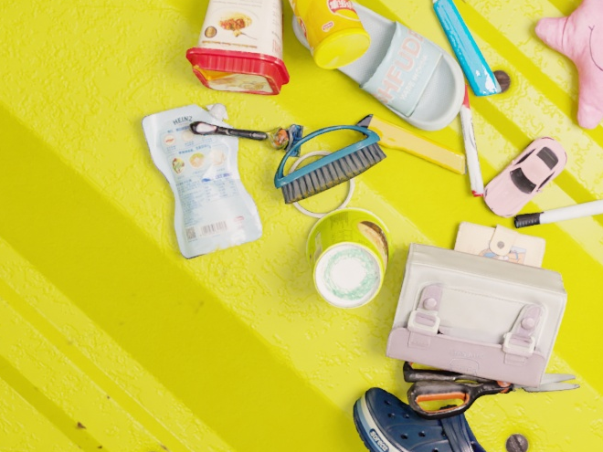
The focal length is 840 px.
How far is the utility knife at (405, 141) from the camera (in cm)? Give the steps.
Edge pixels: (358, 123), (465, 168)
Physical span across the line of sight: about 15.0 cm
Span in pixels = sqrt((465 - 358)^2 + (168 - 123)^2) = 116 px
Depth = focal length * physical span / span in pixels = 840 * 15.0 / 116 = 108.6 cm
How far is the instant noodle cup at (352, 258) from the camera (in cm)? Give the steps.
Edge pixels: (347, 207), (347, 308)
Physical span across the line of sight: about 12.2 cm
Span in pixels = 308 - 207 = 101 px
Depth = focal length * physical span / span in pixels = 840 * 12.2 / 101 = 101.5 cm
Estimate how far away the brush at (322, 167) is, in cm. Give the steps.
Edge pixels: (273, 181), (379, 135)
Physical span across the line of sight: about 14.3 cm
Span in pixels = sqrt((379 - 273)^2 + (181 - 135)^2) = 116 px
Depth = focal length * physical span / span in pixels = 840 * 14.3 / 116 = 103.6 cm
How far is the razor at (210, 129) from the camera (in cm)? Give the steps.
Edge pixels: (191, 131), (303, 135)
Physical span across the line of sight: about 14.0 cm
Span in pixels = sqrt((303 - 191)^2 + (135 - 131)^2) = 112 px
Depth = focal length * physical span / span in pixels = 840 * 14.0 / 112 = 105.0 cm
